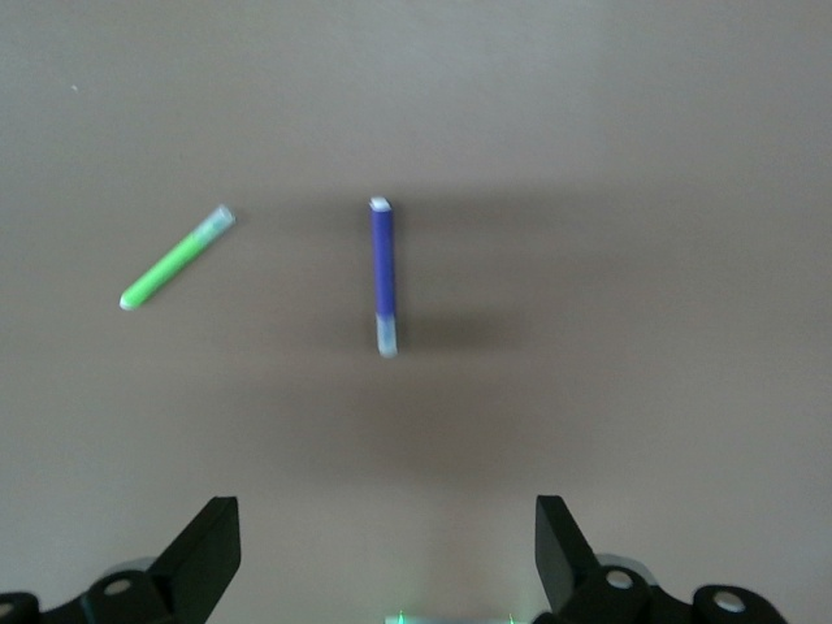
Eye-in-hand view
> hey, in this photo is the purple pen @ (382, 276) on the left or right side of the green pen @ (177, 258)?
right
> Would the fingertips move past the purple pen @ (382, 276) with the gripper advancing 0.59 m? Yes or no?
yes
